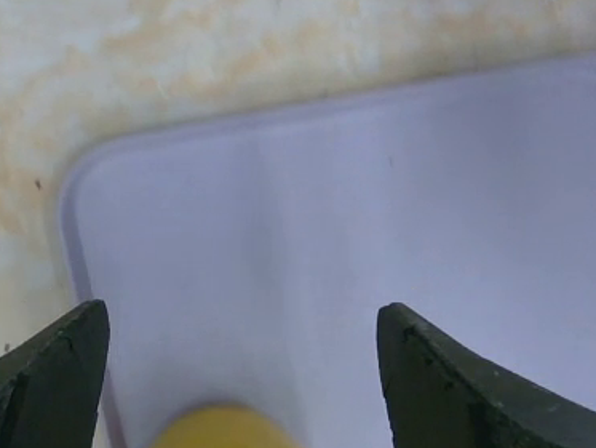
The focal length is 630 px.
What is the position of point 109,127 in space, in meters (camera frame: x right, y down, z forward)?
(-0.087, -0.045, 0.282)

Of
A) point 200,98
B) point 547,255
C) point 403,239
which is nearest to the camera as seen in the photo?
point 200,98

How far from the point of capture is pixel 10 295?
27.0 cm

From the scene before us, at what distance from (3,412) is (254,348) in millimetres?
219

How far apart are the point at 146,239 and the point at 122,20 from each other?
102mm

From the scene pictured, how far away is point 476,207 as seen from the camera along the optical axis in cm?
33.0

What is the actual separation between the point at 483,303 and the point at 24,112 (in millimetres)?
244

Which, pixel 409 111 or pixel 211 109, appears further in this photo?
pixel 409 111

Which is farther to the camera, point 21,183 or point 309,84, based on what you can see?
point 309,84

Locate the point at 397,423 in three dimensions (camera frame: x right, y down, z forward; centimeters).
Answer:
(2.1, 4.2, 13.3)

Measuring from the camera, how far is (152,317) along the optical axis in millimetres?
285

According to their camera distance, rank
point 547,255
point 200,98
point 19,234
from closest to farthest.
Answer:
1. point 19,234
2. point 200,98
3. point 547,255

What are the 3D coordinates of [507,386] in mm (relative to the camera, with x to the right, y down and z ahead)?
(32, 25, 97)

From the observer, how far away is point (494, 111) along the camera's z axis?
0.332 meters

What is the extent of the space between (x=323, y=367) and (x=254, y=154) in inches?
4.28

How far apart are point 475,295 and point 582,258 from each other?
65mm

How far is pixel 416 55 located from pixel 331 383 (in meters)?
0.169

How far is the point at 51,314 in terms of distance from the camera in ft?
0.902

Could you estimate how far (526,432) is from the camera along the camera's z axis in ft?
0.256

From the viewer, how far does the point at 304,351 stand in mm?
305

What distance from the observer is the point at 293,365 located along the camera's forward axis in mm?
303

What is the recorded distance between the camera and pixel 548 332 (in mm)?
341

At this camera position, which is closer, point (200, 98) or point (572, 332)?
point (200, 98)
